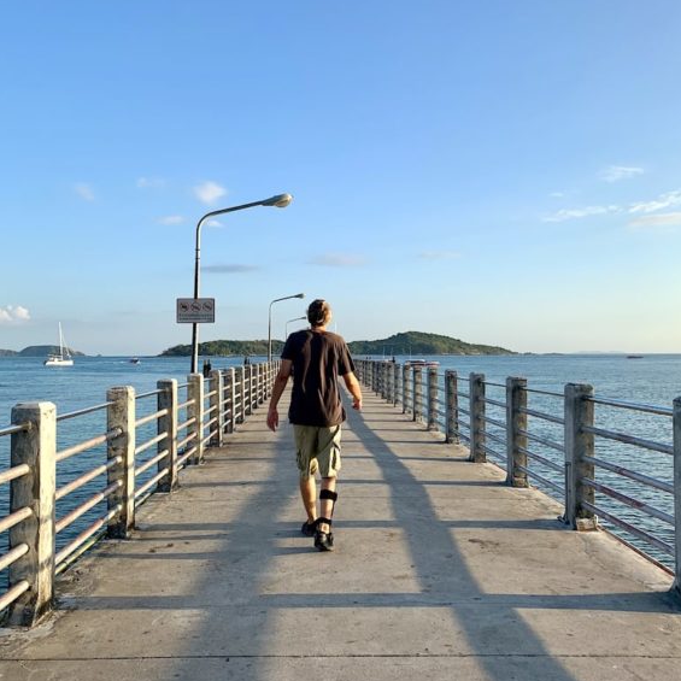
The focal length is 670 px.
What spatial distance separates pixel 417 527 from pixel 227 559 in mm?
1768

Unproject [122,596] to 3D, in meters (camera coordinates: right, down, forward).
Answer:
(-1.39, 1.63, 4.28)

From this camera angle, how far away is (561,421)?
251 inches

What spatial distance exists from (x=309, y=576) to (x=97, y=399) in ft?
152

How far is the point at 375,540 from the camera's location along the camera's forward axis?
18.1 feet

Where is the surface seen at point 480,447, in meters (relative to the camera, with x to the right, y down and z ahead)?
(2.00, 1.54, 9.62)

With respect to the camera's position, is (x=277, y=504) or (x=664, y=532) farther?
(x=664, y=532)

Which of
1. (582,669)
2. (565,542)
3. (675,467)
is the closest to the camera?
(582,669)

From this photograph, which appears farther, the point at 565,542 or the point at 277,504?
the point at 277,504

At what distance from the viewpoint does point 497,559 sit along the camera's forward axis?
16.4 ft

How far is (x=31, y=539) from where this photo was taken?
3.88m

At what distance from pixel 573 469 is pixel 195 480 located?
453 centimetres

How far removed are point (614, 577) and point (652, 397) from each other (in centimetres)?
5551

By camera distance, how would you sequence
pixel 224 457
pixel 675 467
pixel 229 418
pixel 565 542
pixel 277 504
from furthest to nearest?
pixel 229 418, pixel 224 457, pixel 277 504, pixel 565 542, pixel 675 467

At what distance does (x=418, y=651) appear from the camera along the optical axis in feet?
11.2

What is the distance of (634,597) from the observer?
13.9 feet

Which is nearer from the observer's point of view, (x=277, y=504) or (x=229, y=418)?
(x=277, y=504)

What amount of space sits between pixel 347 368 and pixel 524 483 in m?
3.51

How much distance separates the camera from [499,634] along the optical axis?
3627mm

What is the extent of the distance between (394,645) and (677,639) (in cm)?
154

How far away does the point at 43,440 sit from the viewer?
3953mm

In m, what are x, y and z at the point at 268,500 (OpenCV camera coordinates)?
(-0.76, 1.69, 7.06)

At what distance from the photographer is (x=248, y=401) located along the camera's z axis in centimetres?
1812
